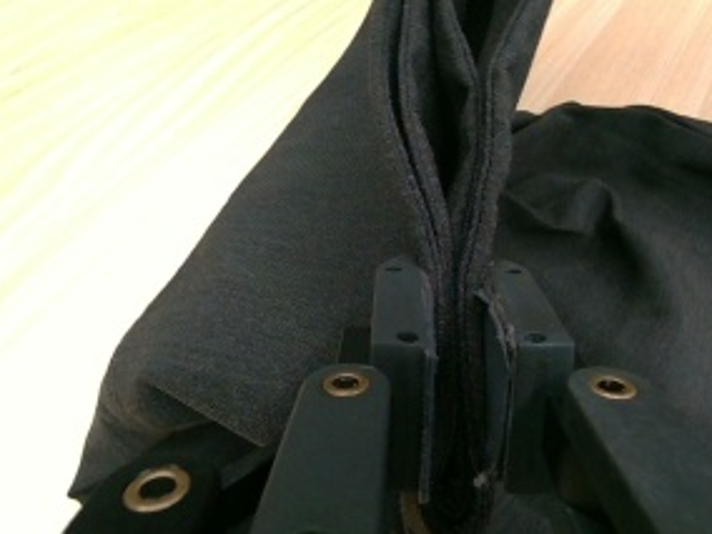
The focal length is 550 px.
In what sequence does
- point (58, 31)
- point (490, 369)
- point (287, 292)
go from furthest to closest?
point (58, 31), point (287, 292), point (490, 369)

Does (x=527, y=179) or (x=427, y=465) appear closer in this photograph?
(x=427, y=465)

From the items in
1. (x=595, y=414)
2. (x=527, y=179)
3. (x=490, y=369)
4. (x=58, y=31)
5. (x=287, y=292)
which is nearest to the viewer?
(x=595, y=414)

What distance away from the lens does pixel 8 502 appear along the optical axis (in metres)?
0.187

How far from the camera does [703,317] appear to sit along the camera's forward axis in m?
0.200

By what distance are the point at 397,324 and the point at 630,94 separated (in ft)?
1.029

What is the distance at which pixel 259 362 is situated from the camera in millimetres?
161

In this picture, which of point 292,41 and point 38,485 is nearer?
point 38,485

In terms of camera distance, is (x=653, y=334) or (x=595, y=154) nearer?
(x=653, y=334)

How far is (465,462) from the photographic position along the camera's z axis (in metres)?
0.091

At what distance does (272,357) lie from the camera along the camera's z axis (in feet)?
0.534

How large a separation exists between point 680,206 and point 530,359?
211 mm

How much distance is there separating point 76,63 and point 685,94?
36.2cm

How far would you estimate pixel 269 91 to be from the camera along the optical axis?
0.309 m

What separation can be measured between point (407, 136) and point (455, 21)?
31 mm

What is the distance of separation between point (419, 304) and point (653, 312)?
15.3cm

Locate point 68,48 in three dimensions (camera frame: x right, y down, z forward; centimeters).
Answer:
(-16.0, -12.2, 32.1)

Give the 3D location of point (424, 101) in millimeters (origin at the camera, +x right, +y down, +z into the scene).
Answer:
(15, -36, 119)

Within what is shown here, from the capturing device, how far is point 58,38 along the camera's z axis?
12.81 inches

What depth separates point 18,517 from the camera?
18.5 cm

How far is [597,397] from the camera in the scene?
0.224 feet

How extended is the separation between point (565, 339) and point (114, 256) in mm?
213

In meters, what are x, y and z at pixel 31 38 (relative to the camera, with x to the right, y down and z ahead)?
(-0.182, -0.128, 0.324)
